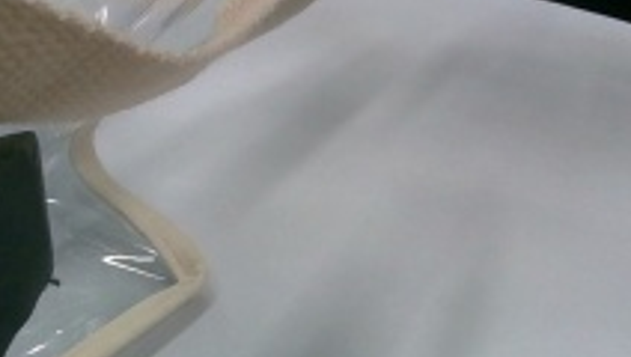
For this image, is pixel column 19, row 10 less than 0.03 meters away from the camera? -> no
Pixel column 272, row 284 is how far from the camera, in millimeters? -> 221 millimeters
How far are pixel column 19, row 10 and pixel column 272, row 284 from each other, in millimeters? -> 162 millimeters
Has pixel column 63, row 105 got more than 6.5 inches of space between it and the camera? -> no
